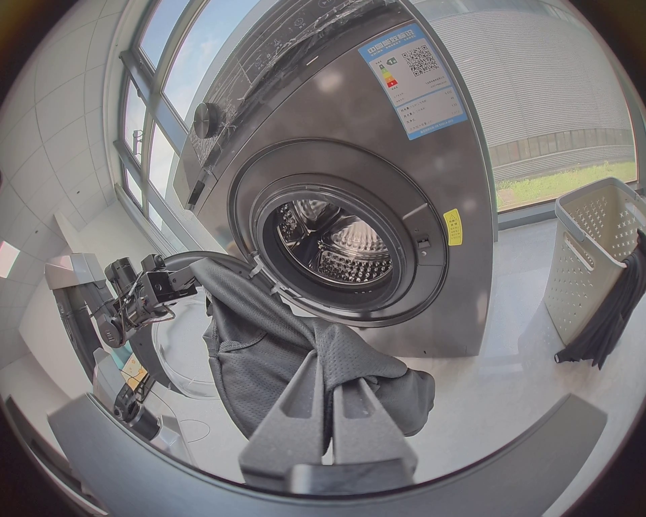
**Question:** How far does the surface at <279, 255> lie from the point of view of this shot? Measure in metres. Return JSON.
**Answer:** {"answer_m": 0.456}

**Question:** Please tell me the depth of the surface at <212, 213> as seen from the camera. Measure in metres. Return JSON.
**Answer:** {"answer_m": 0.376}

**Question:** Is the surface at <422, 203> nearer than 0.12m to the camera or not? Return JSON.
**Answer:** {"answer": false}

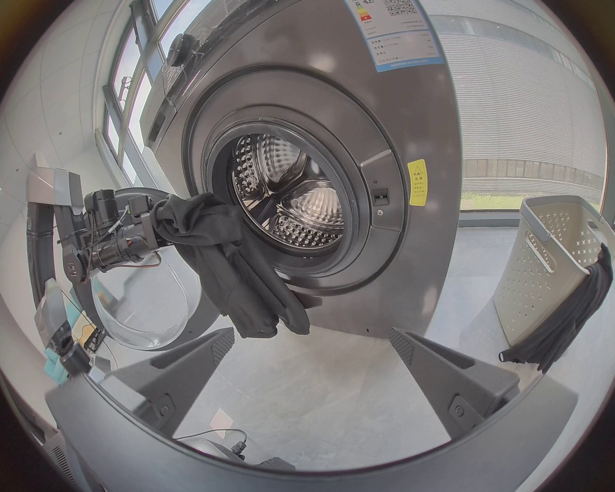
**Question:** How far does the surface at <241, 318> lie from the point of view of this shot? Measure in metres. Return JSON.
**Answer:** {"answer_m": 0.281}

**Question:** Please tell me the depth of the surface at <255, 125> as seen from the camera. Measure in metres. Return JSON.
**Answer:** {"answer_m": 0.192}

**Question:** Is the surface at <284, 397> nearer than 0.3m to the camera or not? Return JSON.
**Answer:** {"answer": false}

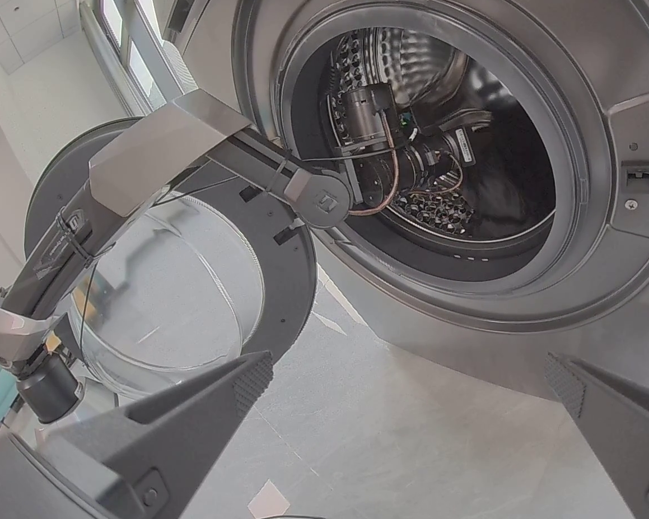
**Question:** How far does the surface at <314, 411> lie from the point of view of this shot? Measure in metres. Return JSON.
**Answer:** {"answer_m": 0.701}

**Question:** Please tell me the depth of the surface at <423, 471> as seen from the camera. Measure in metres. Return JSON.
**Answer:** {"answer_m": 0.466}

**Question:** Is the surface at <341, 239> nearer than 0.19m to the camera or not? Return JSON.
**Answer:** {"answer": false}

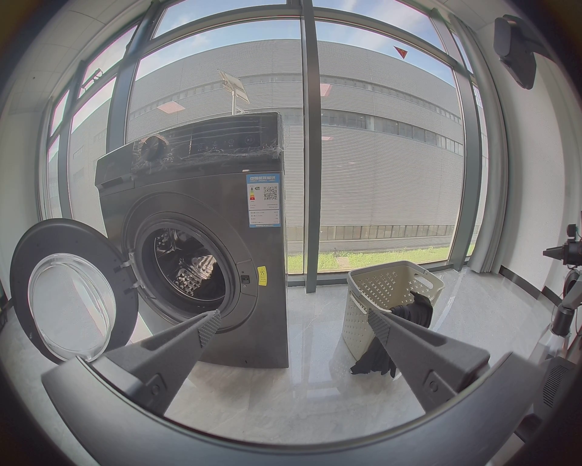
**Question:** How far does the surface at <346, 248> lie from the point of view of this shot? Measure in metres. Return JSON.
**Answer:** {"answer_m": 1.100}

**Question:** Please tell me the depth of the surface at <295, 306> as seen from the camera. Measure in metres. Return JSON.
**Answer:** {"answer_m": 0.907}

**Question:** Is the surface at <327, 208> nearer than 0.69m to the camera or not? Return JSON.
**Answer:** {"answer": false}

